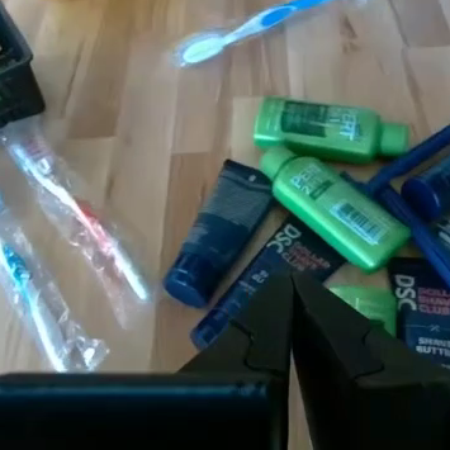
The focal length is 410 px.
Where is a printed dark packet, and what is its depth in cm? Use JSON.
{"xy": [432, 312], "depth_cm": 20.9}
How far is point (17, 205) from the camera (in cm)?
27.8
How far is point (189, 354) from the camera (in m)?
0.224
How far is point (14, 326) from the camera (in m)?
0.241
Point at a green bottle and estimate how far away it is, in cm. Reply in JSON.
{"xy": [365, 233], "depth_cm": 22.1}
